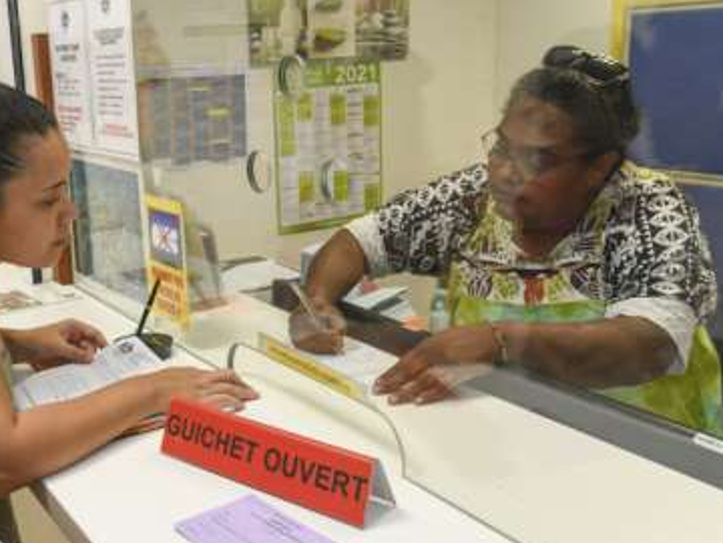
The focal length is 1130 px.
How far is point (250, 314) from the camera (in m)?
1.870
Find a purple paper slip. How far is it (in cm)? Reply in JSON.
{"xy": [254, 539], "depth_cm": 127.9}
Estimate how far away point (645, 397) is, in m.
1.302
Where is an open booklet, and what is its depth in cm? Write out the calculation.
Position in the image: (91, 379)
Endpoints: (13, 393), (163, 365)
Size in pixels = √((163 - 13)² + (393 - 365)²) = 153 px
Physical size ≈ 23.6 cm
Distance from the camera = focal length · physical size / size in pixels = 1130 · 23.6 / 153 = 174.3 cm
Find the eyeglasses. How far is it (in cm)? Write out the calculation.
Position in the image: (523, 157)
Endpoints: (480, 143), (581, 157)
Size in pixels = √((581 - 480)² + (157 - 143)²) = 102 px
Physical size ≈ 12.5 cm
Distance from the camera = focal length · physical size / size in pixels = 1130 · 12.5 / 102 = 138.5 cm
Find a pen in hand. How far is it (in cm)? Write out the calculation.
Position in the image: (318, 320)
Endpoints: (292, 282), (338, 350)
Size in pixels = √((338 - 292)² + (350 - 282)²) = 82 px
Physical size ≈ 12.5 cm
Distance from the camera = focal length · physical size / size in pixels = 1130 · 12.5 / 82 = 172.3 cm
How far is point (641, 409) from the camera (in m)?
1.303
